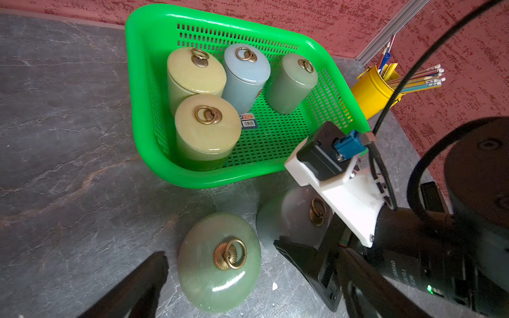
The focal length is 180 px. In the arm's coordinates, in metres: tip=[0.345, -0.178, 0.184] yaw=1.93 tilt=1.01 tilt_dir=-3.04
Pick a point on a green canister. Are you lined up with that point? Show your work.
Green canister: at (220, 261)
Going straight down, the gripper lands at: (220, 259)
Offset right in the picture ≈ 0.001 m
Offset up in the picture ≈ -0.003 m
Picture right, in the arm's axes = (cos(yaw), sin(yaw)) = (cos(1.93), sin(1.93)) = (-0.352, 0.936)
Picture up, in the arm's axes = (-sin(yaw), cos(yaw)) = (-0.936, -0.352)
Move = offset right * picture right + offset up * picture up = 0.001 * (-0.352, 0.936) + (-0.003) * (-0.936, -0.352) = (0.002, 0.002) m
Goal = tip + move = (0.345, -0.178) + (0.002, 0.002) = (0.347, -0.176) m
Distance to move = sqrt(0.002^2 + 0.002^2) = 0.003 m
Lined up (within 0.02 m)? 0.003 < 0.02, so yes
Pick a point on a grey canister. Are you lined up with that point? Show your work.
Grey canister: at (291, 217)
Going straight down, the gripper lands at: (220, 259)
Offset right in the picture ≈ 0.083 m
Offset up in the picture ≈ 0.040 m
Picture right, in the arm's axes = (cos(yaw), sin(yaw)) = (cos(1.93), sin(1.93)) = (-0.352, 0.936)
Picture up, in the arm's axes = (-sin(yaw), cos(yaw)) = (-0.936, -0.352)
Move = offset right * picture right + offset up * picture up = 0.083 * (-0.352, 0.936) + 0.040 * (-0.936, -0.352) = (-0.067, 0.064) m
Goal = tip + move = (0.345, -0.178) + (-0.067, 0.064) = (0.278, -0.114) m
Distance to move = sqrt((-0.067)^2 + 0.064^2) = 0.093 m
Lined up (within 0.02 m)? 0.093 >= 0.02, so no
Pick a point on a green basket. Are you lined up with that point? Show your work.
Green basket: at (134, 110)
Going straight down, the gripper lands at: (220, 259)
Offset right in the picture ≈ -0.099 m
Offset up in the picture ≈ 0.125 m
Picture right, in the arm's axes = (cos(yaw), sin(yaw)) = (cos(1.93), sin(1.93)) = (-0.352, 0.936)
Picture up, in the arm's axes = (-sin(yaw), cos(yaw)) = (-0.936, -0.352)
Move = offset right * picture right + offset up * picture up = -0.099 * (-0.352, 0.936) + 0.125 * (-0.936, -0.352) = (-0.082, -0.137) m
Goal = tip + move = (0.345, -0.178) + (-0.082, -0.137) = (0.263, -0.315) m
Distance to move = sqrt((-0.082)^2 + (-0.137)^2) = 0.160 m
Lined up (within 0.02 m)? 0.160 >= 0.02, so no
